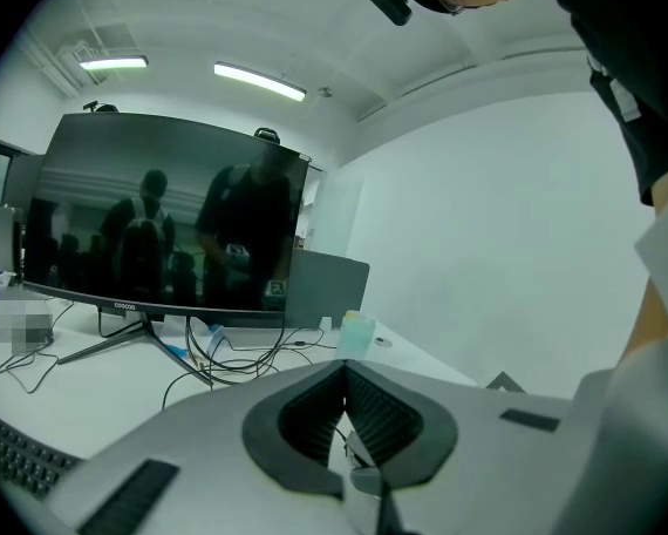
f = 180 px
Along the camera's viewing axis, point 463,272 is 104.2 cm out.
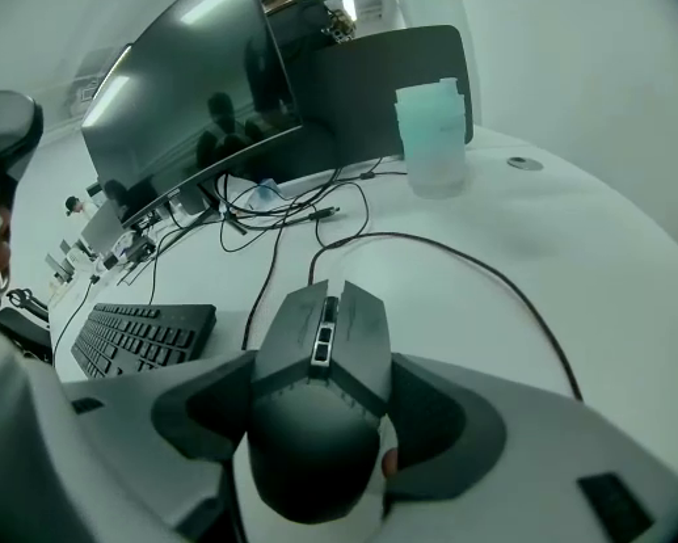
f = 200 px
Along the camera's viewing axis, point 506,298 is 12.5 cm out.
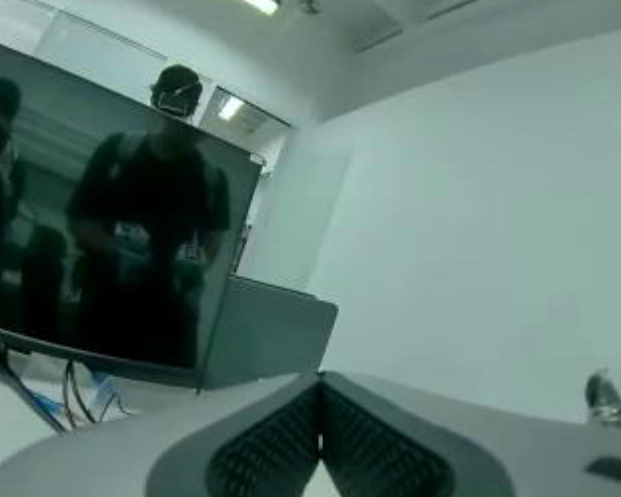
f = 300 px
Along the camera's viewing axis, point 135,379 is 49.7 cm out.
